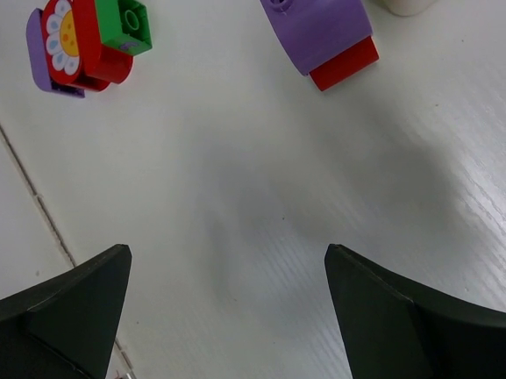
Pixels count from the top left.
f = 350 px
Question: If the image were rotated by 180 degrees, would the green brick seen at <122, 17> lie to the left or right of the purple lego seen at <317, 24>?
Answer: right

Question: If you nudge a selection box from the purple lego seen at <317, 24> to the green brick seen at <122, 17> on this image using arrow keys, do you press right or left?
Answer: left

